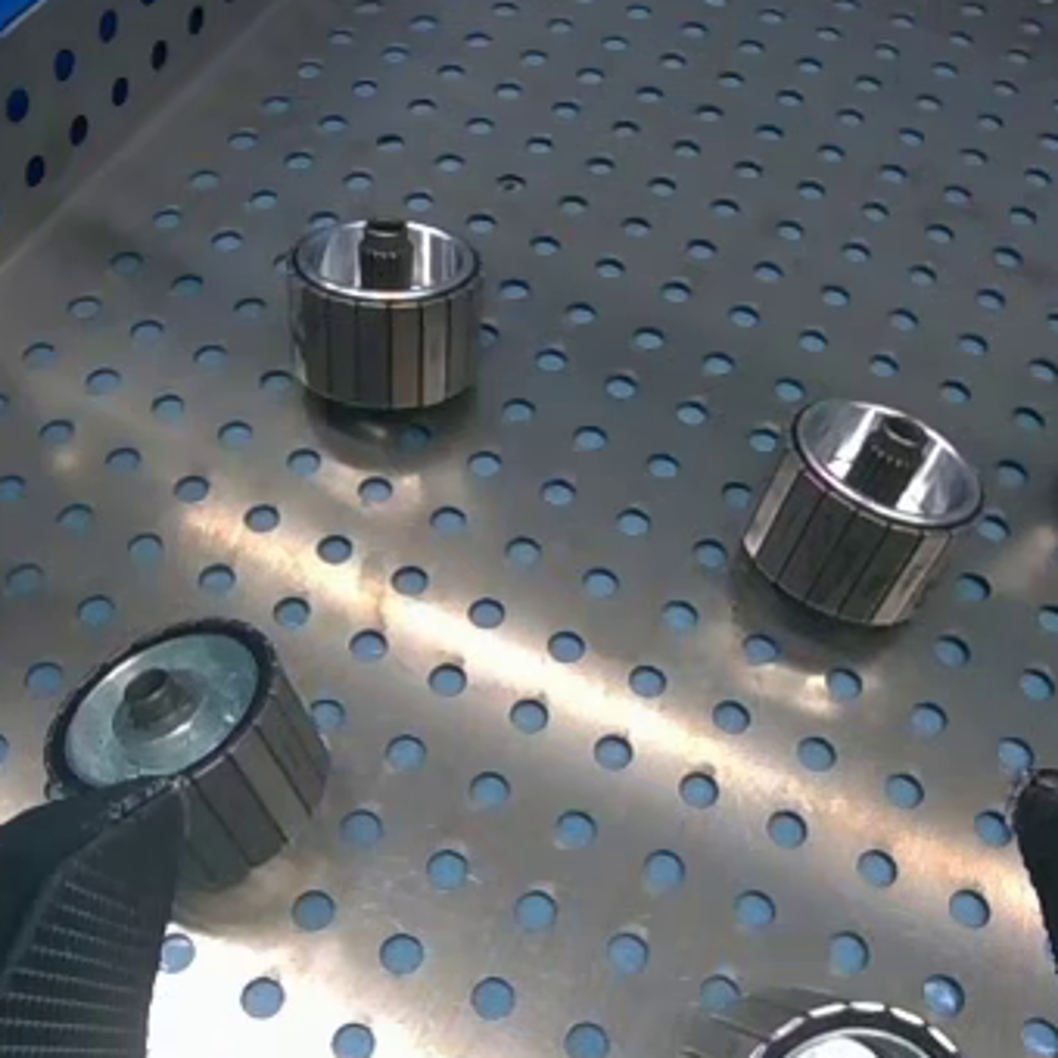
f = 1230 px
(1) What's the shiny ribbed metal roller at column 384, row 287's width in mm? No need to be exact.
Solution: The real width of the shiny ribbed metal roller at column 384, row 287 is roughly 37 millimeters.
